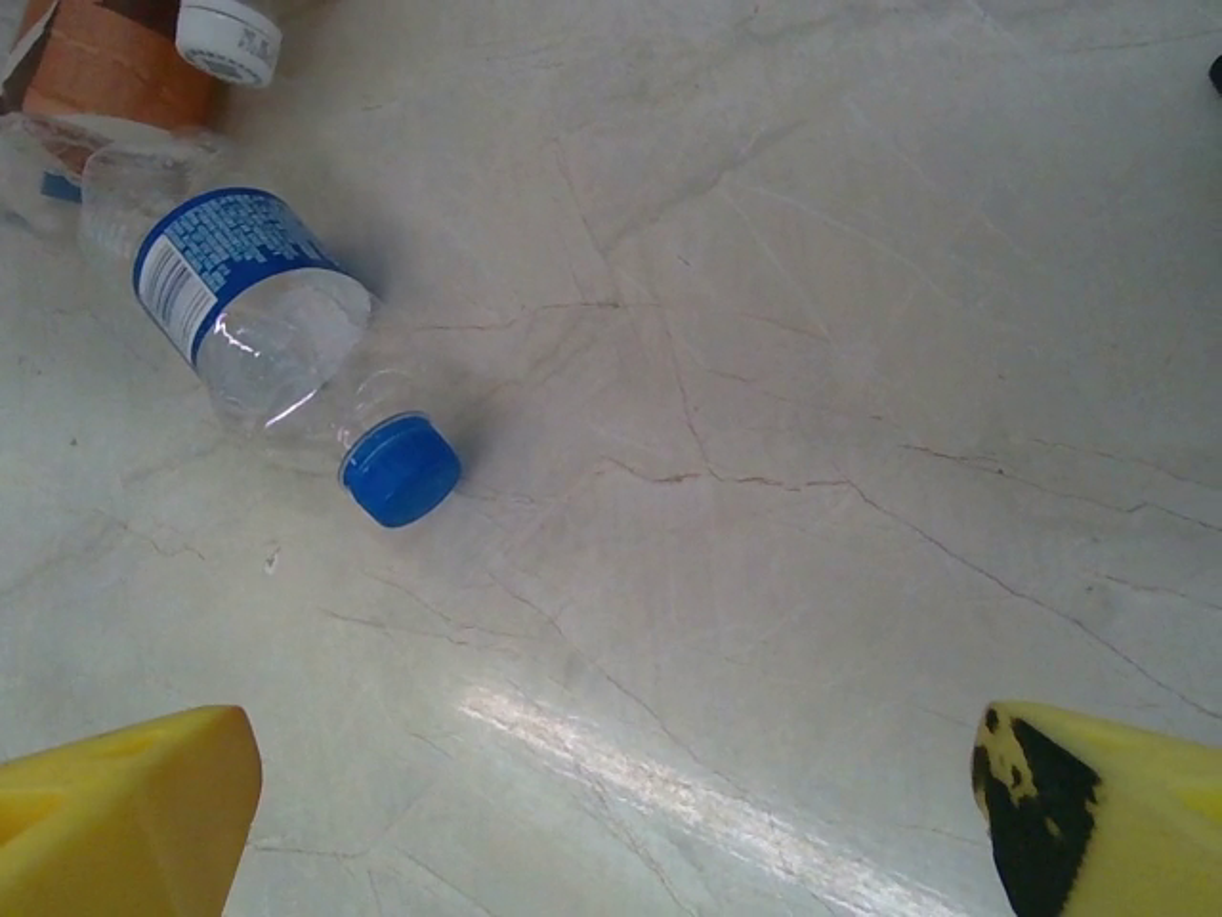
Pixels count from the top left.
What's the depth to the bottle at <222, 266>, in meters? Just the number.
0.215
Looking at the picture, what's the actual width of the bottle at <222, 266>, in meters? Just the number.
0.053
